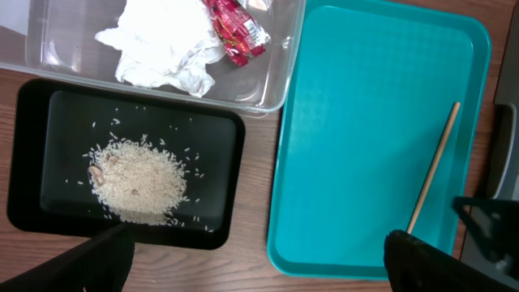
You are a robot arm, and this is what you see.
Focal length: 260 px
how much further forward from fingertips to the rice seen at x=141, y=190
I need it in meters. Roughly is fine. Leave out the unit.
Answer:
0.23
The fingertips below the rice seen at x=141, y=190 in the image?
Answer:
yes
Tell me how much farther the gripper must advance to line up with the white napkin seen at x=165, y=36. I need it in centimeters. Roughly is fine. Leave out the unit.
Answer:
29
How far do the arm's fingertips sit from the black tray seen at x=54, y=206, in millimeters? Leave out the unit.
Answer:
391
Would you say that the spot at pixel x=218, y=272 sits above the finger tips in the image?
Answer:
no
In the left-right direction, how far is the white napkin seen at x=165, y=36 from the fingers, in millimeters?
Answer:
left 121
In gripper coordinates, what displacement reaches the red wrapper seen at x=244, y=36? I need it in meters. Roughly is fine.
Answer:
left 0.02, up 0.05 and forward 0.30
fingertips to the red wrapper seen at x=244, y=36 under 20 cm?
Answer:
no
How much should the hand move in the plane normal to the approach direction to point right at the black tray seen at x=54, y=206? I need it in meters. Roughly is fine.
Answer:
left 0.28 and down 0.16
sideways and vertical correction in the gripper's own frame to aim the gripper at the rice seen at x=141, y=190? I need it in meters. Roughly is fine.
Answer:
left 0.17 and down 0.14
